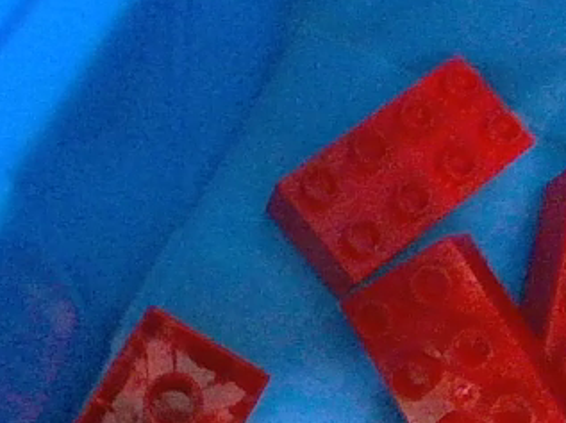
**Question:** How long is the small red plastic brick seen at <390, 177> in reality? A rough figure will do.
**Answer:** ~7 cm.

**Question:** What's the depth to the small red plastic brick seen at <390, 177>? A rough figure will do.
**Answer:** ~17 cm.

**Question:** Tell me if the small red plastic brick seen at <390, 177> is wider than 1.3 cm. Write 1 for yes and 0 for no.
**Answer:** 1

